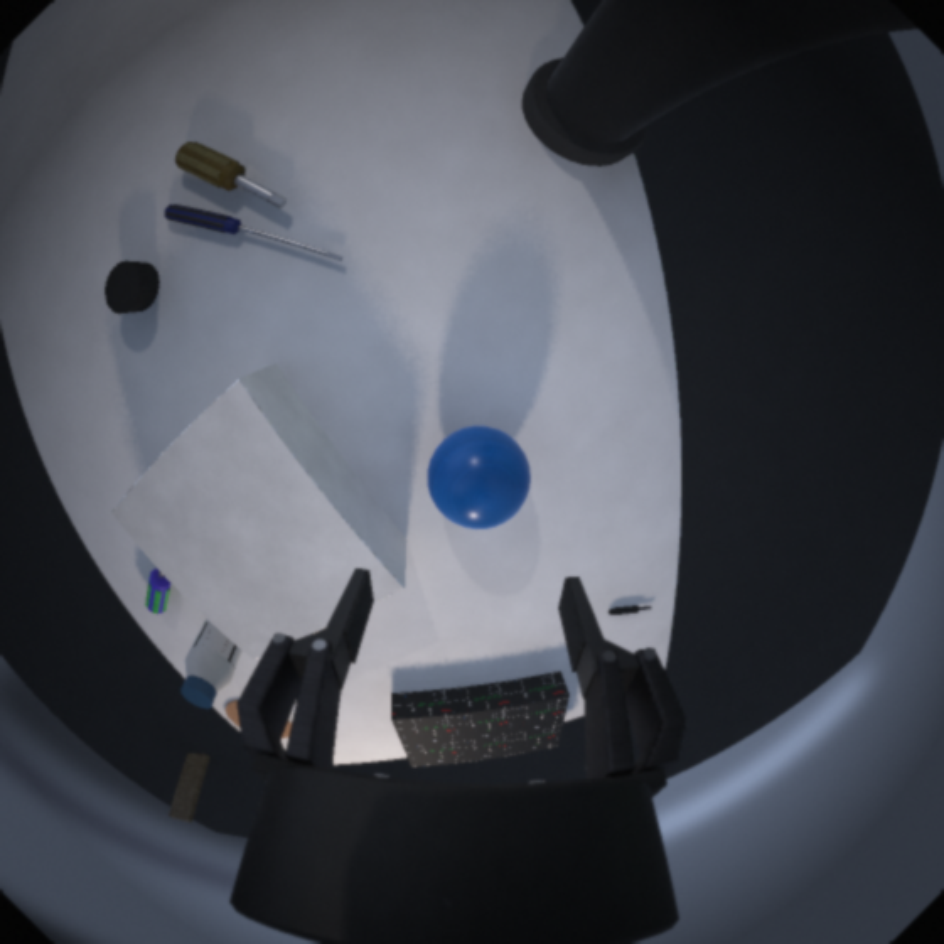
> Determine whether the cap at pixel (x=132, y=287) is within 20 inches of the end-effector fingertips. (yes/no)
Yes
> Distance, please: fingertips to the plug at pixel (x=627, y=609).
About 10.7 inches
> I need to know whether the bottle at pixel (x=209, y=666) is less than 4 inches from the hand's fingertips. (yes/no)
No
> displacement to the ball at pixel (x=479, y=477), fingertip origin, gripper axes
Right by 0.2 inches, up by 0.7 inches, forward by 2.9 inches
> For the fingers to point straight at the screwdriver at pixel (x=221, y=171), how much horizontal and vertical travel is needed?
Left by 6.2 inches, up by 8.6 inches
